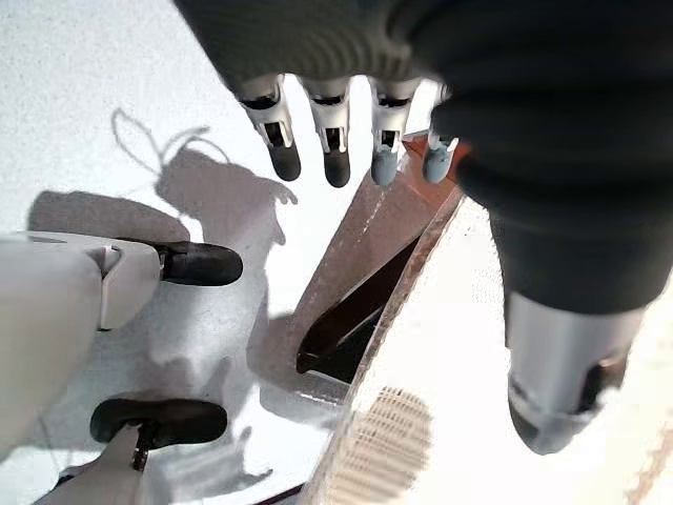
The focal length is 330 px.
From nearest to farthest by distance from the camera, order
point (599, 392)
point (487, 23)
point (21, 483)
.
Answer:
point (487, 23)
point (599, 392)
point (21, 483)

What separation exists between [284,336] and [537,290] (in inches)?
23.11

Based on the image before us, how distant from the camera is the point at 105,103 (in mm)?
485

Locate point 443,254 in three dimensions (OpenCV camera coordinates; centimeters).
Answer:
(7.2, -1.2, 23.8)

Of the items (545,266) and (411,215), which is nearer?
(545,266)

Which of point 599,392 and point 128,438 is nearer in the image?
point 599,392

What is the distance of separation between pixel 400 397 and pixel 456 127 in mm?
255

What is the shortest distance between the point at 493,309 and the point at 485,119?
0.258 metres

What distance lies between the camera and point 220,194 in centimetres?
55.1

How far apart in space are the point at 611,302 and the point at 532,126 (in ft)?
0.120

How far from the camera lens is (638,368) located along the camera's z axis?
353 mm

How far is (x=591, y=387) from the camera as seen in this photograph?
7.4 cm

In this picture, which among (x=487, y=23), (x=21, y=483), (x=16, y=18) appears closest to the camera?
(x=487, y=23)

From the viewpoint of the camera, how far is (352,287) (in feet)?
1.976

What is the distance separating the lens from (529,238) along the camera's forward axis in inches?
2.53

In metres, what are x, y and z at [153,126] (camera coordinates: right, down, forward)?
(-0.292, -0.222, 0.507)

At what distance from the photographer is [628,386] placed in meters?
0.357

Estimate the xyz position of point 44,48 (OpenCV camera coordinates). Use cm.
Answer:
(-41.9, -31.2, 45.4)

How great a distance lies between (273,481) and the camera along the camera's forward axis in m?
0.665

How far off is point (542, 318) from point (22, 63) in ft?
2.253

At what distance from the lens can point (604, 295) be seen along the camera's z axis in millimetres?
61

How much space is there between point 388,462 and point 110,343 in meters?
0.482

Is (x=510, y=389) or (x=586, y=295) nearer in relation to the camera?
(x=586, y=295)
